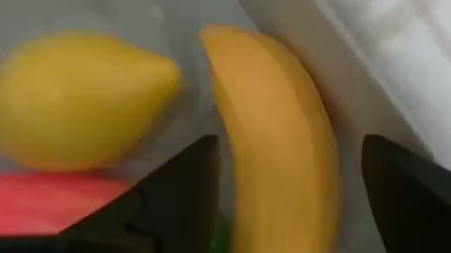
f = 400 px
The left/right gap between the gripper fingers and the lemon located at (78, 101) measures 0.059 metres left.
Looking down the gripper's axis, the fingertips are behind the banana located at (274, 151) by 0.005 metres.
